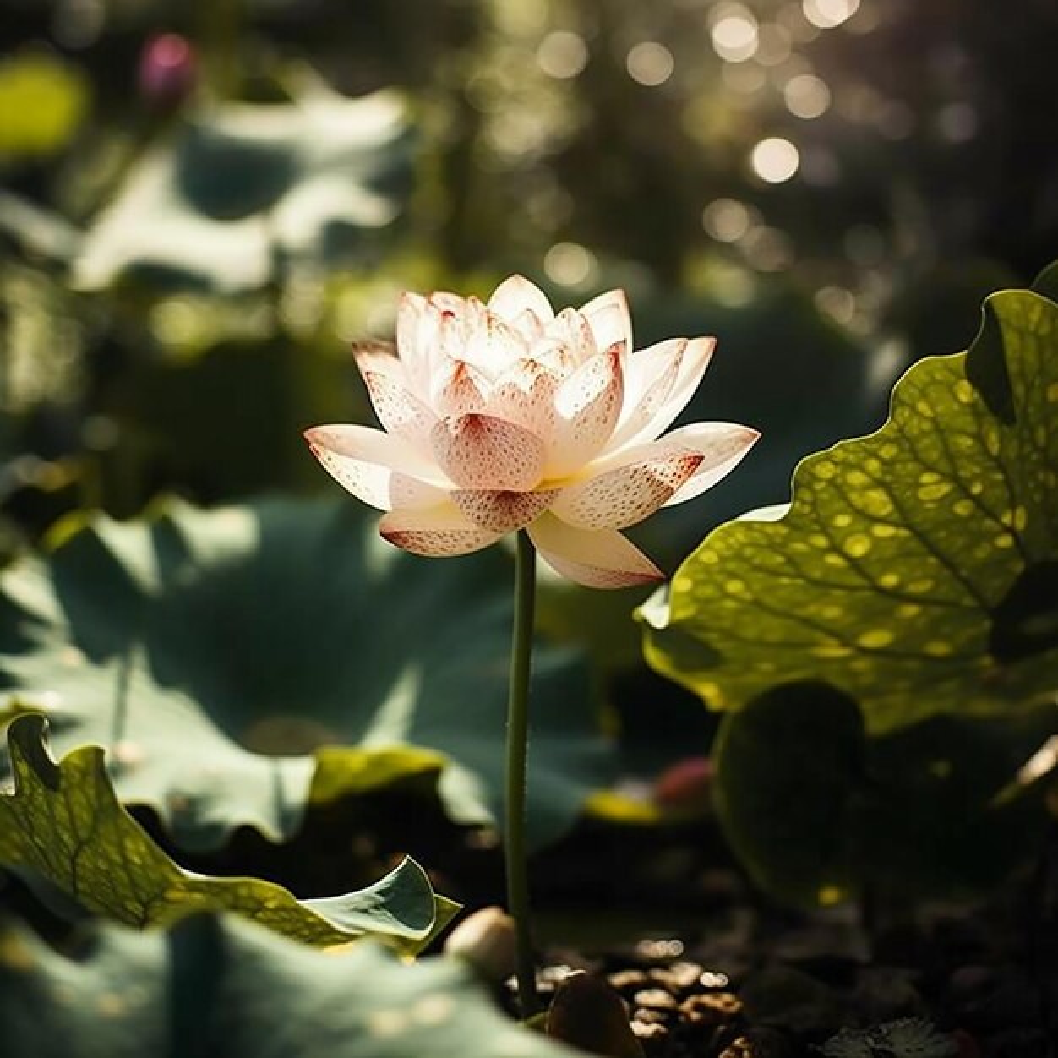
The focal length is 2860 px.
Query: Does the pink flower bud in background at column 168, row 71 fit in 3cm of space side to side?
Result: no
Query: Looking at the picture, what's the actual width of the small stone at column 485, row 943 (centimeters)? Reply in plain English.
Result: Best guess: 2.7cm.
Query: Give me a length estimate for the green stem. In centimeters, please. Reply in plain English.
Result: Probably 19.3cm.
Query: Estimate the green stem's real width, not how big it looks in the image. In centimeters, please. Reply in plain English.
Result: About 0.7cm across.
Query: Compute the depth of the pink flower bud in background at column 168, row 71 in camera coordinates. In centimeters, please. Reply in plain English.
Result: 216.5cm or so.
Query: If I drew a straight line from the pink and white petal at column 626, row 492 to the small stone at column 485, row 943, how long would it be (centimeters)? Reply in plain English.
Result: Around 23.6cm.
